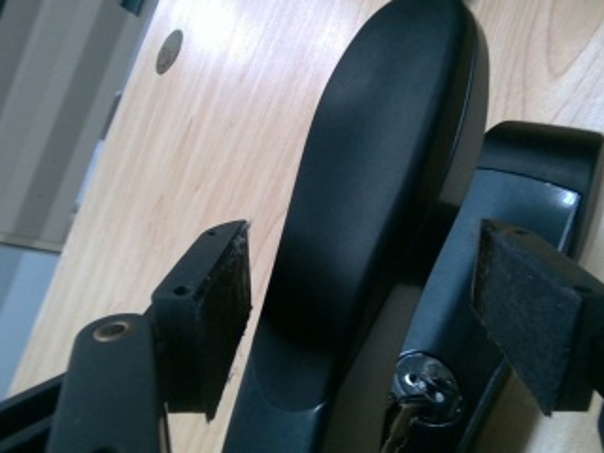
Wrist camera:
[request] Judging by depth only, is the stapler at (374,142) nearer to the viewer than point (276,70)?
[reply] Yes
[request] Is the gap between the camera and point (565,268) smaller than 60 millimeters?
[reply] No
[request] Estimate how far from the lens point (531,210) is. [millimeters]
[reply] About 139 millimeters
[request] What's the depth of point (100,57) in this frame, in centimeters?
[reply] About 137.7 centimeters
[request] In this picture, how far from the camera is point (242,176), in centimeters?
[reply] About 28.6 centimeters
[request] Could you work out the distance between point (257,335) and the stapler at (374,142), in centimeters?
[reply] About 4.6 centimeters
